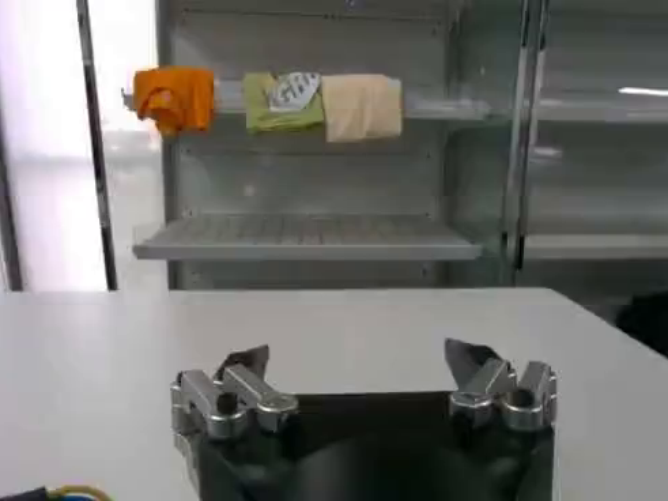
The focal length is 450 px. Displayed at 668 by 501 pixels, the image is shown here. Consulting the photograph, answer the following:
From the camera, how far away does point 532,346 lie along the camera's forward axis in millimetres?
469

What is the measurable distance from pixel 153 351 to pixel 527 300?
1.574ft

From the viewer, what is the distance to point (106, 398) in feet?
1.220

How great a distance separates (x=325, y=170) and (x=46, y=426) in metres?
1.250

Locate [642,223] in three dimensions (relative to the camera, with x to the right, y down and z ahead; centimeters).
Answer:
(108.1, -9.3, 152.9)

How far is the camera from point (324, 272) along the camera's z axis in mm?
1554

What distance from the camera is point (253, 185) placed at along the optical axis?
1511 millimetres

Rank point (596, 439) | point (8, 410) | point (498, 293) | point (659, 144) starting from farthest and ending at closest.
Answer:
point (659, 144), point (498, 293), point (8, 410), point (596, 439)

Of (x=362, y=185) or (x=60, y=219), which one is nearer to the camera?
(x=362, y=185)

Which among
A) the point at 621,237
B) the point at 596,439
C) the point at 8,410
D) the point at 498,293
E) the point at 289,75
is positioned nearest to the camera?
the point at 596,439

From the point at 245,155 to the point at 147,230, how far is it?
400 millimetres

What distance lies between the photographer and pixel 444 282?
155.6 cm

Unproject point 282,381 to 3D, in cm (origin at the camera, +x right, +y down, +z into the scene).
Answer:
(-4.6, 11.6, 39.8)

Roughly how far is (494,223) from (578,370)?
2.501 feet

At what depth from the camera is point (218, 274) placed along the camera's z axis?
5.095 ft

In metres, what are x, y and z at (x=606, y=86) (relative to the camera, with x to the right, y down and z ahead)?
(0.933, -0.561, 1.509)

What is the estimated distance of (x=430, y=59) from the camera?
4.825 feet

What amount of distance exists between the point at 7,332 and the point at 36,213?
1.496 m

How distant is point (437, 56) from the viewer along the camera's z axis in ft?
4.823

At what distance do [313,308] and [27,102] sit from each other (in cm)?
165.1

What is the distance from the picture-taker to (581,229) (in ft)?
4.668

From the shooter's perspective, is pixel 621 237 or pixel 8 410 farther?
pixel 621 237

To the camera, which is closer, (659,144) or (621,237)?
(621,237)
